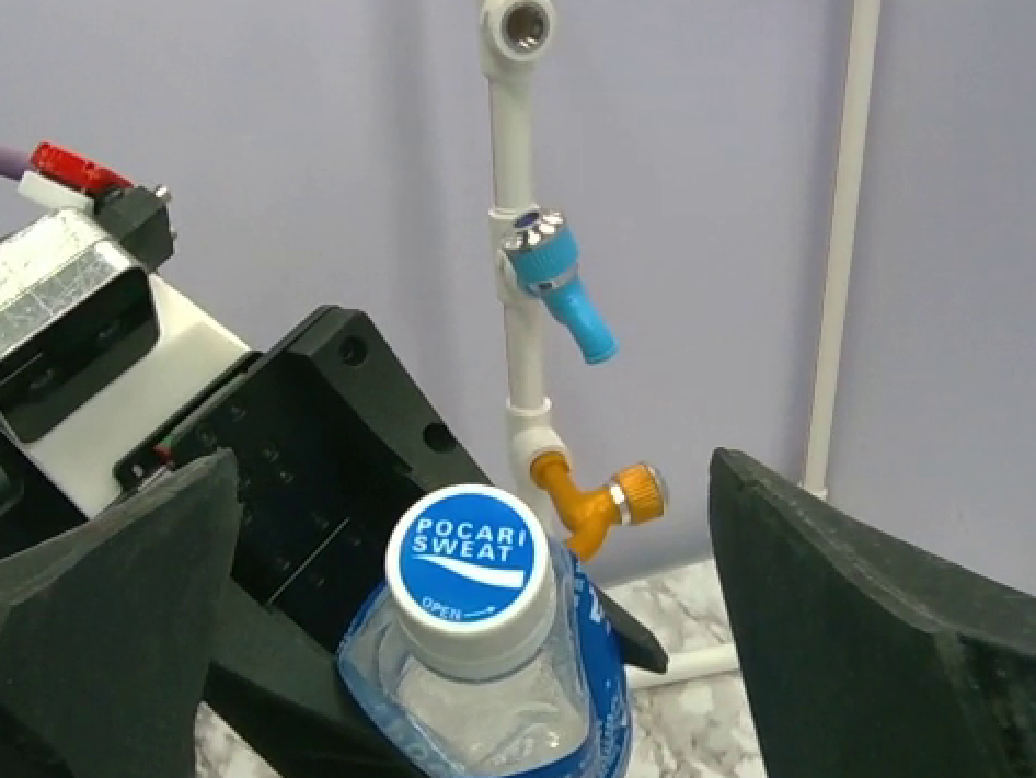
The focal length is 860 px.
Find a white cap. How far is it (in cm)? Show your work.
Pixel: (469, 579)
Edge pixels: (446, 490), (500, 673)
Apparent size = √((500 − 446)² + (673 − 490)²) = 191 px
True size ≈ 3.5 cm
Depth = focal length × true size / apparent size = 860 × 3.5 / 191 = 15.8 cm
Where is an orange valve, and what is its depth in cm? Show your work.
Pixel: (631, 498)
Edge pixels: (557, 511), (644, 465)
Apparent size = √((644 − 557)² + (511 − 465)²) = 98 px
True size ≈ 6.5 cm
Depth = focal length × true size / apparent size = 860 × 6.5 / 98 = 57.0 cm
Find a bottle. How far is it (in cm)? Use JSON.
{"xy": [480, 656], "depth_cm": 15.3}
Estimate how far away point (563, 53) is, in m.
0.707
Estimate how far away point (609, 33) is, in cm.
71.2
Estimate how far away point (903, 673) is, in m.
0.074
